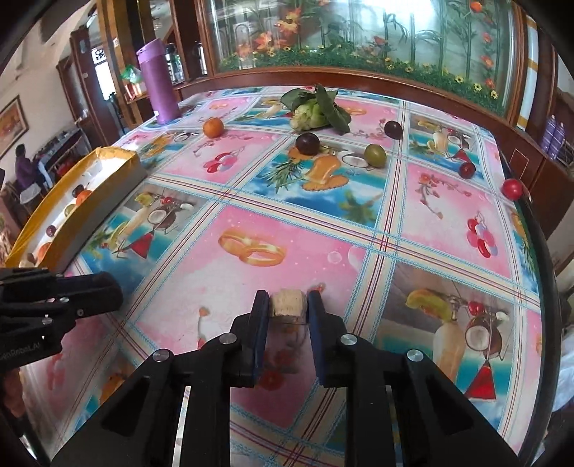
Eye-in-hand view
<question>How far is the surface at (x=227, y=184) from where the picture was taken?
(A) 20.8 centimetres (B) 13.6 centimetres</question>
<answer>A</answer>
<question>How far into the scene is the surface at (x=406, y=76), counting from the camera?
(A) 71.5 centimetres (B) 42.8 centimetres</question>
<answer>A</answer>
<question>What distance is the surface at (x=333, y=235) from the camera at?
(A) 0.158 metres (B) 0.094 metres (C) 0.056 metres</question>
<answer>A</answer>
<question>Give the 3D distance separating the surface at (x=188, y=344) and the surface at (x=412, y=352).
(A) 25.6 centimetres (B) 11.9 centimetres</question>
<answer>B</answer>
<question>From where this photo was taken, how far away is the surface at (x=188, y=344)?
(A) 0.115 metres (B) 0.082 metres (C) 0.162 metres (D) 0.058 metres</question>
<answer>A</answer>
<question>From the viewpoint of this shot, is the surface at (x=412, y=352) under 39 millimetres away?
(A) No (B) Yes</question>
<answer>A</answer>
